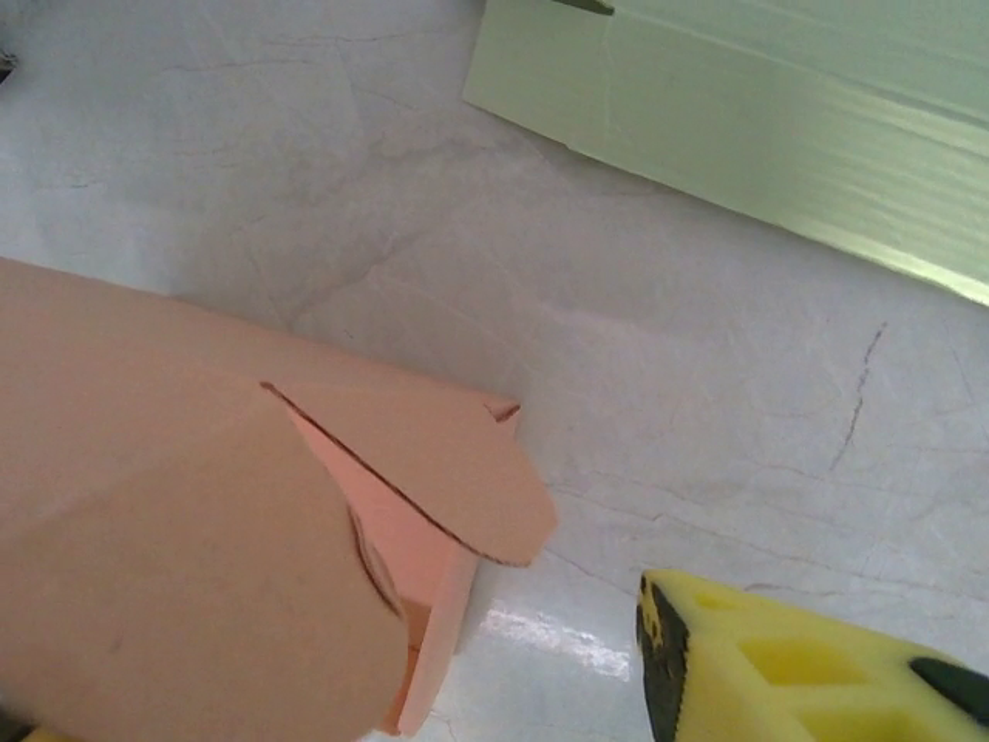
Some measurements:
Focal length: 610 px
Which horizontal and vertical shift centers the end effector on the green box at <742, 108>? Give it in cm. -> Just 6.7cm to the right and 6.5cm up.
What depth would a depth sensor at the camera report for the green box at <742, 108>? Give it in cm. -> Depth: 16.2cm.
